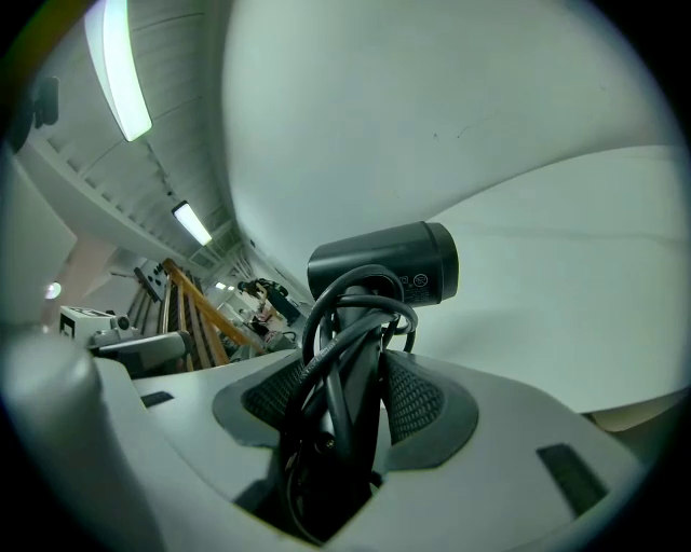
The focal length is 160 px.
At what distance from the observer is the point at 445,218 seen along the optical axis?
0.454 m

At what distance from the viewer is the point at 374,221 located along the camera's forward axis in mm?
782

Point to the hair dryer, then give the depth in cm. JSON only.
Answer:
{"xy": [391, 265], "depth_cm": 12.1}

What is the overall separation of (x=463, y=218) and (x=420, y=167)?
235mm

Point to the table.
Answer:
(583, 270)

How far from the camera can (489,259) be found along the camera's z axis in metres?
0.231

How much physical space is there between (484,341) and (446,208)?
1.689ft

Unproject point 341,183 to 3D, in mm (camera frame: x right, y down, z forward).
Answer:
(-19, -429, 724)

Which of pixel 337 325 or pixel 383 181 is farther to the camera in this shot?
pixel 383 181

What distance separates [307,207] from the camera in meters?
1.038

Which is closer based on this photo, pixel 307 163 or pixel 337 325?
pixel 337 325

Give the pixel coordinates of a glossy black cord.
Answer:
(329,356)

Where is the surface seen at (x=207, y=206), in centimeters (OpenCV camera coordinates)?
(-213.9, -103.2, 197.1)

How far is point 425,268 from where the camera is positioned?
0.117 metres

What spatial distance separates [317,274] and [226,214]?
11.097 feet

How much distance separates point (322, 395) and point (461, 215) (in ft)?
1.722

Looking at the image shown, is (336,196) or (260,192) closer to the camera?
(336,196)

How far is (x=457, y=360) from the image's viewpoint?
0.164 m

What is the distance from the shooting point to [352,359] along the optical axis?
0.092m

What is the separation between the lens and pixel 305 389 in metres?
0.079
